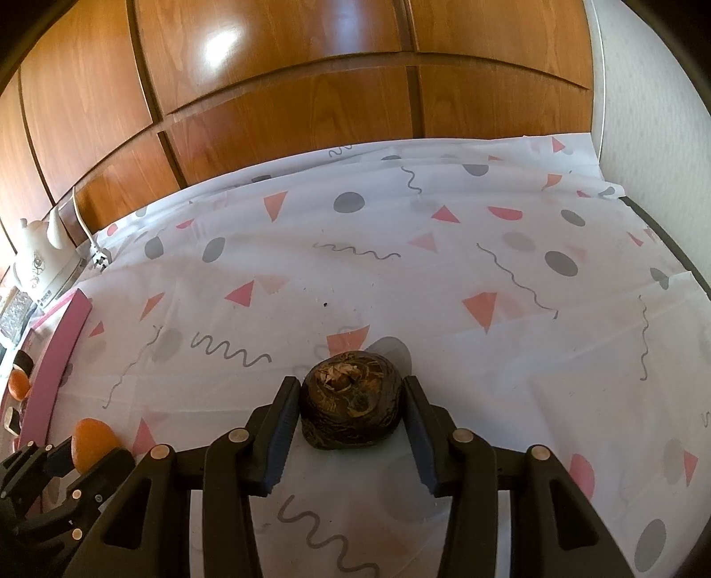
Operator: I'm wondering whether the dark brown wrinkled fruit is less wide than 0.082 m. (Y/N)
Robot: Y
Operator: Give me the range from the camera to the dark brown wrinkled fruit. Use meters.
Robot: 0.098 m
